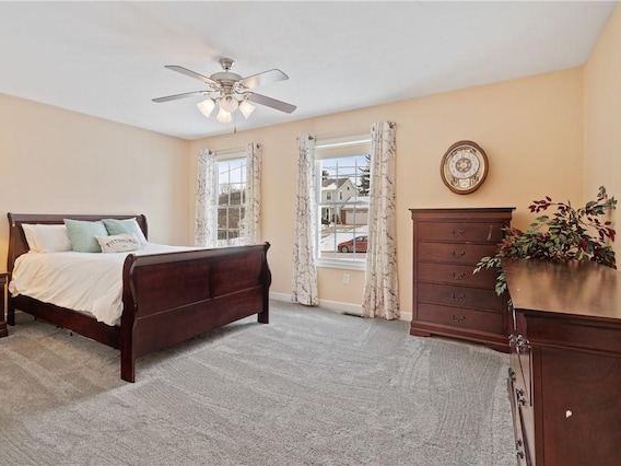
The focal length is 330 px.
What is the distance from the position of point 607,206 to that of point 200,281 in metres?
3.15

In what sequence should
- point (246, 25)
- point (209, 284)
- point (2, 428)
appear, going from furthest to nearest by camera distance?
point (209, 284) > point (246, 25) > point (2, 428)

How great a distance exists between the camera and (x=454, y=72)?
10.5 ft

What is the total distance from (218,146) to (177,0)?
3.52 metres

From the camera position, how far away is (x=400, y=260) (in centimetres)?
400

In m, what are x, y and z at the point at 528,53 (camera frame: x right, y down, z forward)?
(1.85, -1.53, 2.85)

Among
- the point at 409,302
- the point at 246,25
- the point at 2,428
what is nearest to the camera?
the point at 2,428

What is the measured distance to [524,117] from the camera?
3.34m

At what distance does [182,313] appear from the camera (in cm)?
277

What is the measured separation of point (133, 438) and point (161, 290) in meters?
1.09

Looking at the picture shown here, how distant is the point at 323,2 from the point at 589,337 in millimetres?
2316

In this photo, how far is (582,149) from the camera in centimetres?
311

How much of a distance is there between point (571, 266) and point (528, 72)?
2.23 m

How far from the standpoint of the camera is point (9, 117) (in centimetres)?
367

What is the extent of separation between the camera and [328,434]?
6.03ft

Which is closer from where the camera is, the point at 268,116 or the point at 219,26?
the point at 219,26

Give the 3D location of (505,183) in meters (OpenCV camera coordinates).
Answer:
(2.01, -0.51, 3.43)

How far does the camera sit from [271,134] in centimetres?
494

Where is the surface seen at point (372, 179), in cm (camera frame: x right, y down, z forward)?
(76, -66, 409)

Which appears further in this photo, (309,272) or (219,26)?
(309,272)

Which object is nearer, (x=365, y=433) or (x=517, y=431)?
(x=517, y=431)

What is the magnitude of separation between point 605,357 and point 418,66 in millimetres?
2934

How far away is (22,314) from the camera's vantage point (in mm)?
3876
